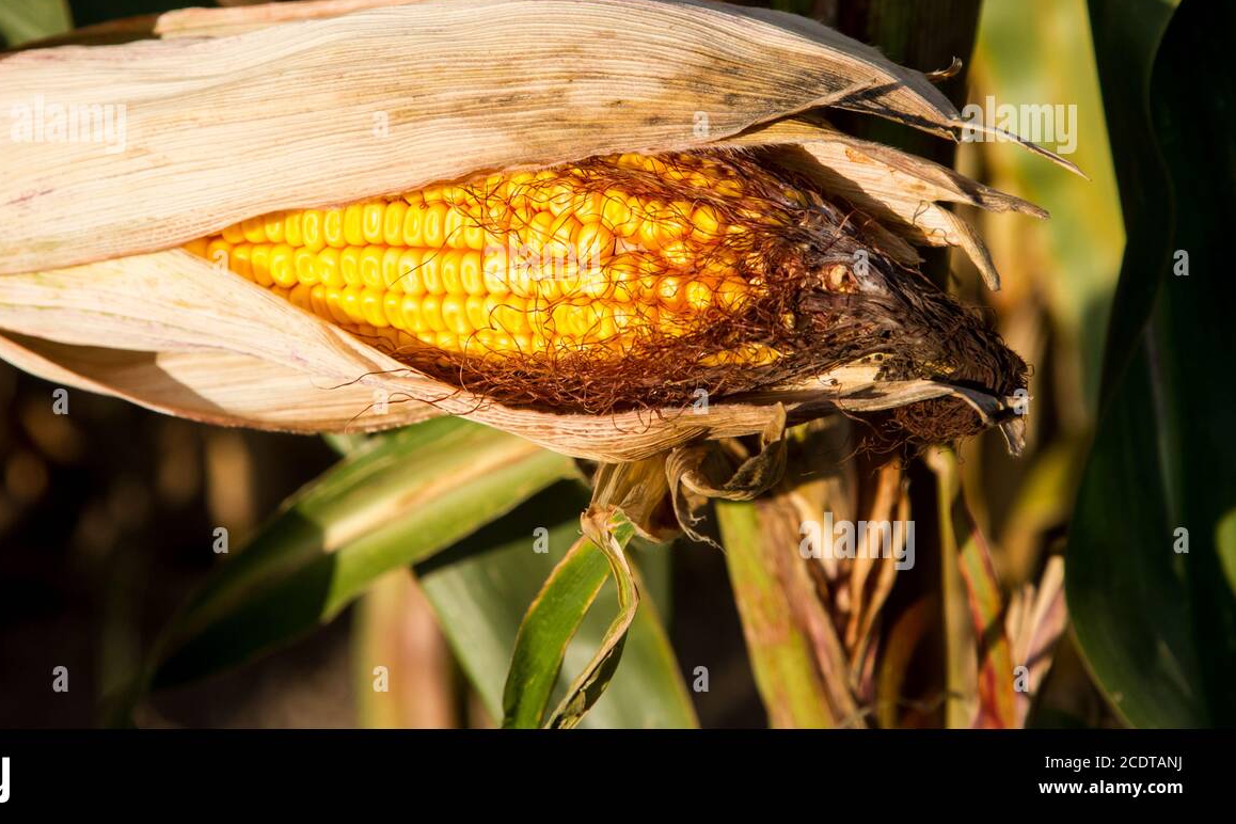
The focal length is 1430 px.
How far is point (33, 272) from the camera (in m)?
0.30
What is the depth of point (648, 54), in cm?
26.2
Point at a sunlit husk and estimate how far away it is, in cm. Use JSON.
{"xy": [323, 146], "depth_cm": 27.3}
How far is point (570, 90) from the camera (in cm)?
26.3
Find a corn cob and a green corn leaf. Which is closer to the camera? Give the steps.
Corn cob: at (611, 283), depth ≈ 26.3 cm
Green corn leaf: at (351, 538), depth ≈ 36.5 cm
Depths: 26.3 < 36.5
Closer to the camera: corn cob
